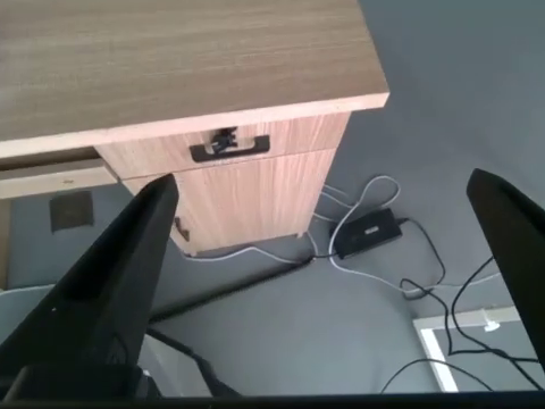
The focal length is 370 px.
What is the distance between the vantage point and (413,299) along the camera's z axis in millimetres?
1041

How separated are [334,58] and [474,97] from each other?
115.2 centimetres

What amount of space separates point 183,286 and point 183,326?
105 mm

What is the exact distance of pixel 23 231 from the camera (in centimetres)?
105.0

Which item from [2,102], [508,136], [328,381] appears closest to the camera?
[2,102]

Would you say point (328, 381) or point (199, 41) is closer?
point (199, 41)

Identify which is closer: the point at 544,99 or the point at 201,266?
the point at 201,266

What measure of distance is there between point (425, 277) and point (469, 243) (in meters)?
0.20

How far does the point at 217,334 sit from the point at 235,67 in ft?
2.50

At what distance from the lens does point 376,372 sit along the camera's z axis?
3.175ft

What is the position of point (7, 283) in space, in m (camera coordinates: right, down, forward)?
(-0.699, 0.209, 1.004)

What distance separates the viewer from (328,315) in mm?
1018

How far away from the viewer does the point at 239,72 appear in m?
0.43

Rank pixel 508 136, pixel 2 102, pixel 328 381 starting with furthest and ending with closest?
pixel 508 136 → pixel 328 381 → pixel 2 102

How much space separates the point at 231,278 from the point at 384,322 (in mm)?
449

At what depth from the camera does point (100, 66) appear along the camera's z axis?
428 millimetres

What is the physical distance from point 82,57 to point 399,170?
102.8cm

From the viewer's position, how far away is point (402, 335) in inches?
39.48

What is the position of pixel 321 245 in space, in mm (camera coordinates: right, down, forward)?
(152, 123, 1093)

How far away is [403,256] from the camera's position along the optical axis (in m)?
1.11

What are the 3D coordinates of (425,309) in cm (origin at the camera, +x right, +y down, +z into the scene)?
(44.4, 30.3, 103.2)

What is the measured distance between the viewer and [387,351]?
3.238 feet
